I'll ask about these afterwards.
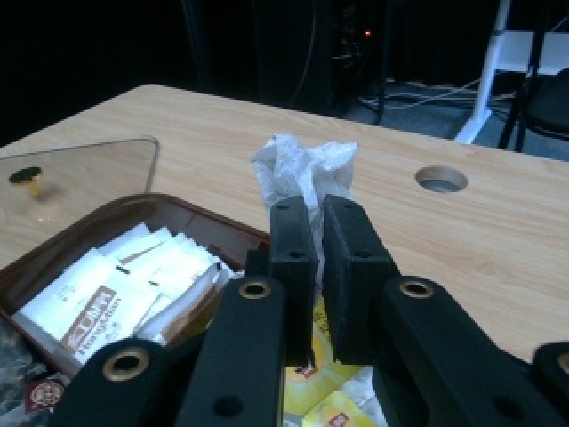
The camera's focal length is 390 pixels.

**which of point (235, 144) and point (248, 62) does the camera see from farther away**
Point (248, 62)

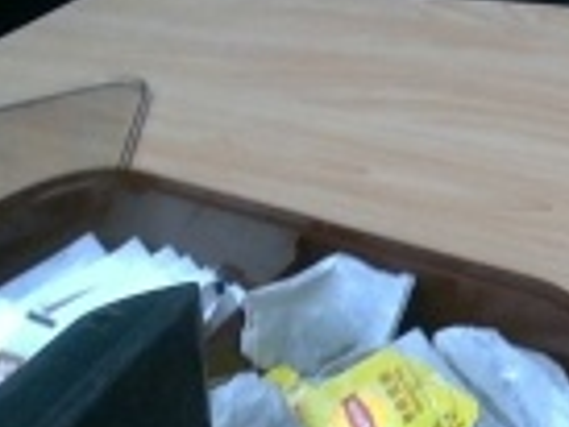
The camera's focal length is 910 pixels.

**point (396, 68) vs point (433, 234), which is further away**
Point (396, 68)

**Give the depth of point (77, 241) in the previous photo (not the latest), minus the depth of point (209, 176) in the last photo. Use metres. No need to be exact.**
-0.2 m

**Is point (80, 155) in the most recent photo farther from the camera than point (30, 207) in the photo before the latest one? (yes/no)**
Yes

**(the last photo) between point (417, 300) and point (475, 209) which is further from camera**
Point (475, 209)

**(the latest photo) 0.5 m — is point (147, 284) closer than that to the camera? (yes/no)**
Yes

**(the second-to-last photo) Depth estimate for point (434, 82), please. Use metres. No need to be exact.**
Roughly 2.0 m

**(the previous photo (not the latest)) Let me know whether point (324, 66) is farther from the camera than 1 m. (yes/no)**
Yes

